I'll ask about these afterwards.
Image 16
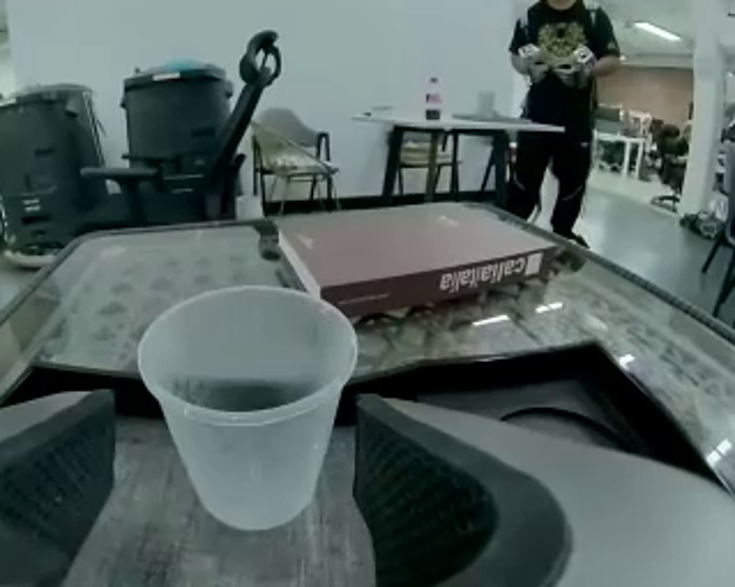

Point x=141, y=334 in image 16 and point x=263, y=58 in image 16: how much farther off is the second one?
80.4cm
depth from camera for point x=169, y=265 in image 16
33.6cm
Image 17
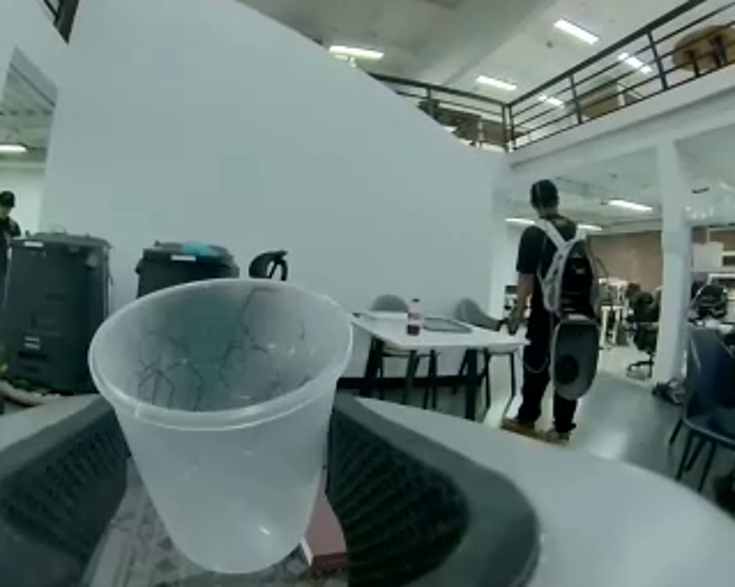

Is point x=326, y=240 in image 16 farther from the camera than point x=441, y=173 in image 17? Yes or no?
no
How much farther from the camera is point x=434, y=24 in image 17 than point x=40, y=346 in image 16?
604.2cm
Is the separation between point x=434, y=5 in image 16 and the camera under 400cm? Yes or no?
yes
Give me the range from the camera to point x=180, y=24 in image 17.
202.2cm
